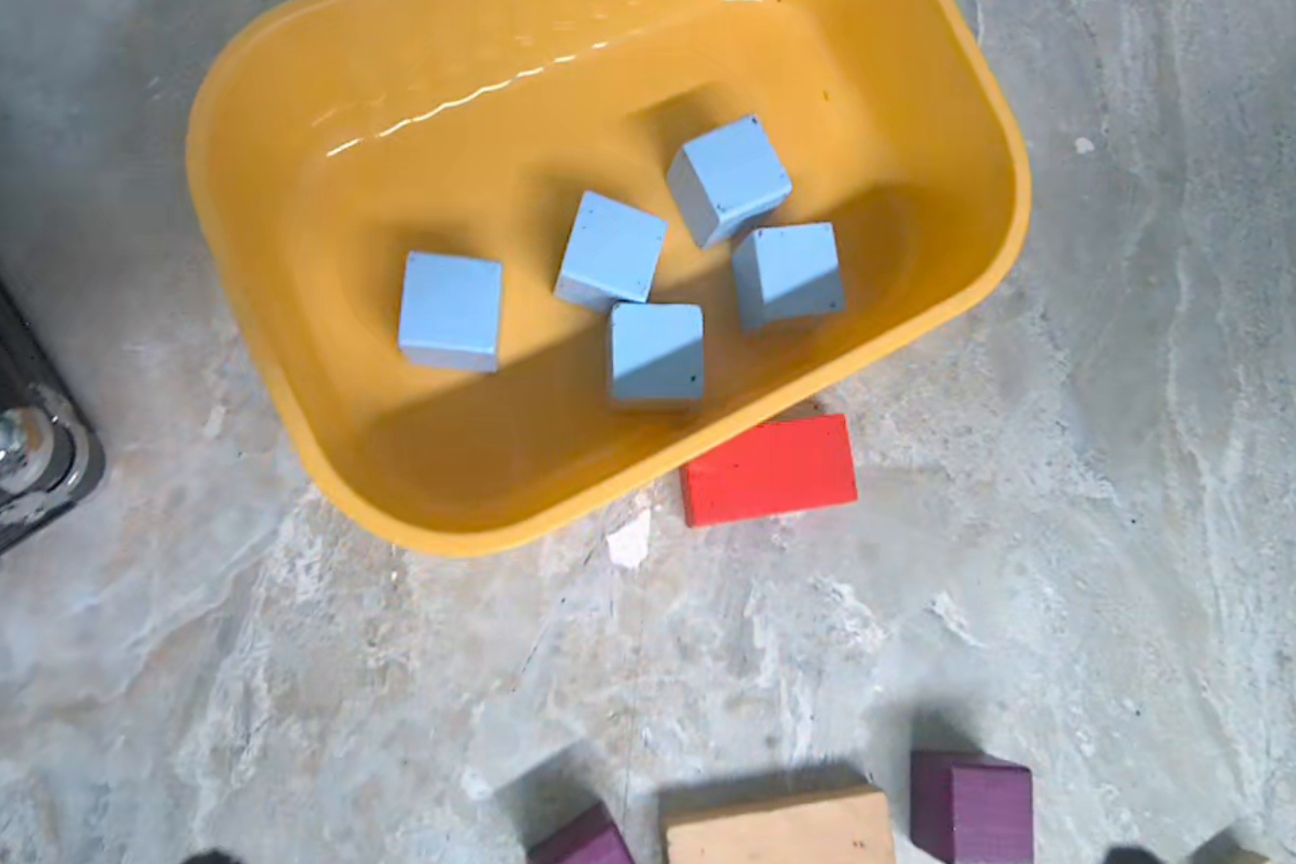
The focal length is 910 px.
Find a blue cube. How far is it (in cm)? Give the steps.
Location: (651, 330)
Edges: (656, 304), (656, 404)
Size in the image = 404 - 304 = 100 px
True size ≈ 3.1 cm
Distance from the camera = focal length * true size / size in the image = 910 * 3.1 / 100 = 28.2 cm
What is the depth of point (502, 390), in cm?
31.8
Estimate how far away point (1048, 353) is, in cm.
36.1
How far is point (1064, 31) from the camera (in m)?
0.395
